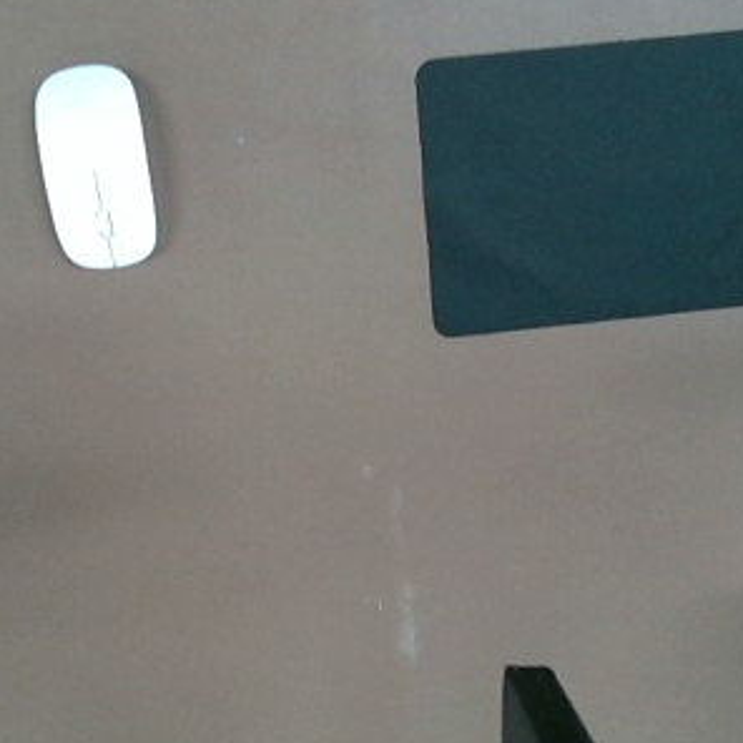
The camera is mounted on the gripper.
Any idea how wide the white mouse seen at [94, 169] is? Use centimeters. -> 6.1 centimeters
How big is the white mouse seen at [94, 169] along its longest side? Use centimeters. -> 11.4 centimeters
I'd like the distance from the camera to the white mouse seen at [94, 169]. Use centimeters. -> 54.4 centimeters
